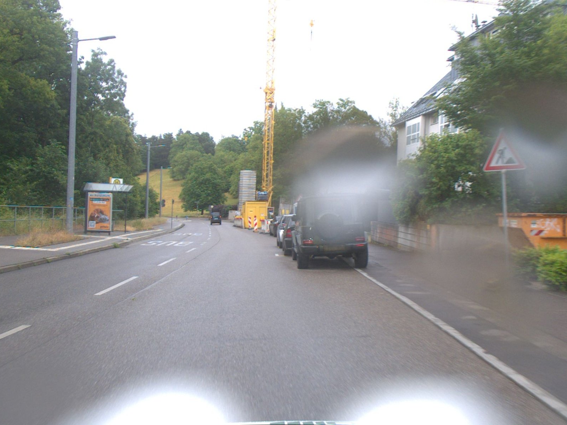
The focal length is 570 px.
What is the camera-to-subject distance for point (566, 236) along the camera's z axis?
15082 mm

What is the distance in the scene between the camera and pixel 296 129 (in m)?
77.2

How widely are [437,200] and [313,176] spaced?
61567 mm

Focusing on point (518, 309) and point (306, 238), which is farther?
point (306, 238)

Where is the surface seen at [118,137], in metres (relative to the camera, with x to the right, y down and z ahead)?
(-14.48, -6.27, 50.33)

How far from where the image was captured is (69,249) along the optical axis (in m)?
21.1

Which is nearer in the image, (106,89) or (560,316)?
(560,316)

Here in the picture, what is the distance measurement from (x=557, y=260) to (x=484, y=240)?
25.7 feet

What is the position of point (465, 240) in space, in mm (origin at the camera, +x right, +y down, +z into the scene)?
(5805, 861, 18256)

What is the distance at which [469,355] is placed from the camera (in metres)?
6.23

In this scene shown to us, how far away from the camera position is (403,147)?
45.1 meters

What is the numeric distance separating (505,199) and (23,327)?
50.7 ft

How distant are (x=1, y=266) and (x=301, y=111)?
208ft

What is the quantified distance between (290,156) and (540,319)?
7044 cm

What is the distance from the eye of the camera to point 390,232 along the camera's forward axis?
25324 mm

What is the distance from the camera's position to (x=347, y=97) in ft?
258

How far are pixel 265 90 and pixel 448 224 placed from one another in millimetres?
57144

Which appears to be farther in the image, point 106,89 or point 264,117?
point 264,117

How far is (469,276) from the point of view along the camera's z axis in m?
13.4

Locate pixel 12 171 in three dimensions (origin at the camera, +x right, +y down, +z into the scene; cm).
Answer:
(-1839, -263, 3881)

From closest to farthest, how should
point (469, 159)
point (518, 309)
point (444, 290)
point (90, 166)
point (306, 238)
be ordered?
point (518, 309)
point (444, 290)
point (306, 238)
point (469, 159)
point (90, 166)

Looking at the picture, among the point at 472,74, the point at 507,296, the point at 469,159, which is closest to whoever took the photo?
the point at 507,296

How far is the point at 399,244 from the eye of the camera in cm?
2354
